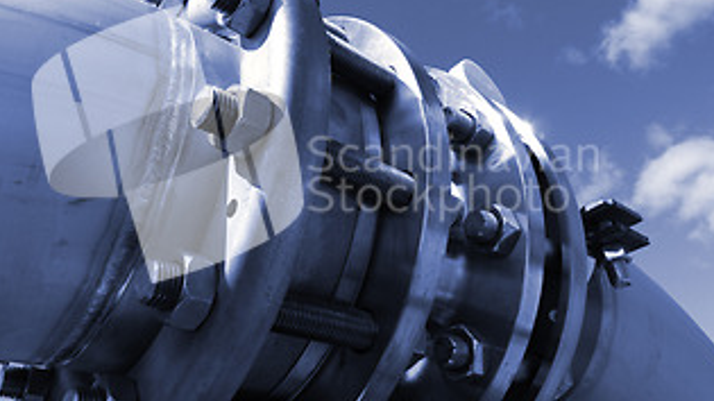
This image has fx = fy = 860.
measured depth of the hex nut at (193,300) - 30 inches.
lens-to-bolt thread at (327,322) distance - 33 inches.
